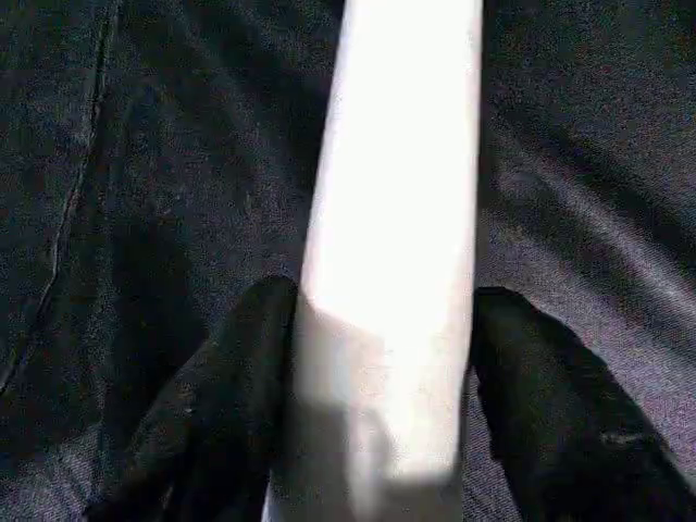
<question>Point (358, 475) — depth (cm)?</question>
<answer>7.5 cm.</answer>
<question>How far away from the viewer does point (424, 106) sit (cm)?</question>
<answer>Looks like 9.7 cm.</answer>
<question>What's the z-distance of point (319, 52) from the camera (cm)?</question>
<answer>16.6 cm from the camera.</answer>
